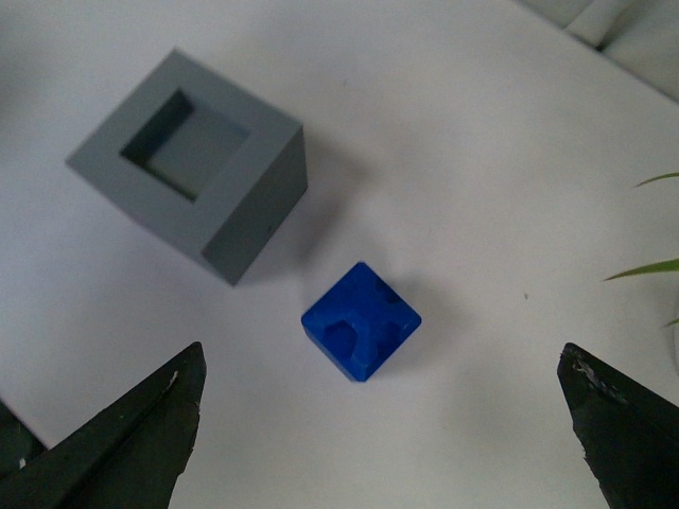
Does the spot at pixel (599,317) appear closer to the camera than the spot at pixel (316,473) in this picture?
no

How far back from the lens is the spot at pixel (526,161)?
approx. 338 millimeters

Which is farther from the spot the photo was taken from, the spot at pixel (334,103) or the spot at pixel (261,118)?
the spot at pixel (334,103)

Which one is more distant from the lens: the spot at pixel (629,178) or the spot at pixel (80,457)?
the spot at pixel (629,178)

